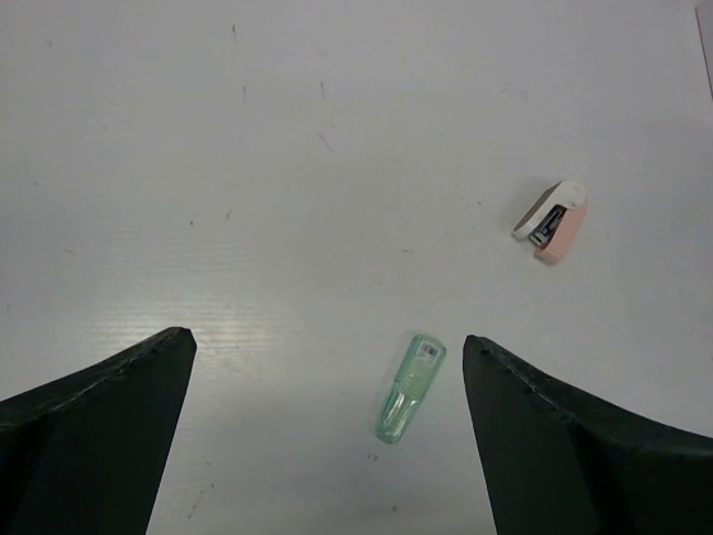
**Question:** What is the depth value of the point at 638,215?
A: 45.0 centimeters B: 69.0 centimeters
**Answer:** A

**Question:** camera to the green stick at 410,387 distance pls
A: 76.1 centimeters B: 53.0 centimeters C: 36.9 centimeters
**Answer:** C

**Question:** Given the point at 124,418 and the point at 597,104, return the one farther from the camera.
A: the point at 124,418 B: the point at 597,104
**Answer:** B

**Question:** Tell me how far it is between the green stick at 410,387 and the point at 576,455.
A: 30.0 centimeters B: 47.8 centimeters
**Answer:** A

